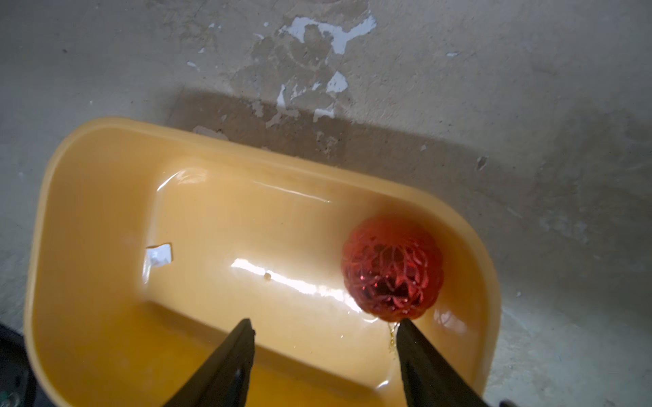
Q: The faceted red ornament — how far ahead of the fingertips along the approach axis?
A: ~0.023 metres
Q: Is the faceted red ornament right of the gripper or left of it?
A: right
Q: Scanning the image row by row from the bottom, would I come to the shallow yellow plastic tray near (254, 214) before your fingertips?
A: no
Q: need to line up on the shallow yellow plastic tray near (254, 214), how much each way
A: left: 0.055 metres, up: 0.002 metres
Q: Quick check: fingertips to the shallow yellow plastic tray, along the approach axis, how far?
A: ~0.090 metres
